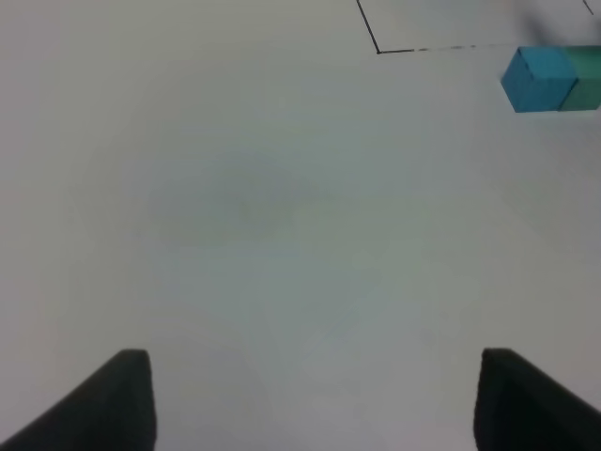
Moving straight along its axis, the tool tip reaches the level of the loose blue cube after 34.5cm.
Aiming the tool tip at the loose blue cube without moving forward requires 17.7cm right and 0.9cm up.
